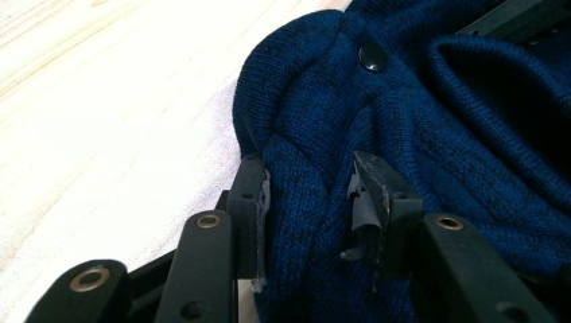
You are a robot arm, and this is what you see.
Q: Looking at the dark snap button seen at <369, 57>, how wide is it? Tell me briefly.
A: Probably around 1.2 centimetres.
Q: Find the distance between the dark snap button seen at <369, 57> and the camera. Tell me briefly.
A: Roughly 10.2 centimetres.
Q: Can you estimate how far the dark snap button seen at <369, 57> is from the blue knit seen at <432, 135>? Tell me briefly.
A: Approximately 3.4 centimetres.
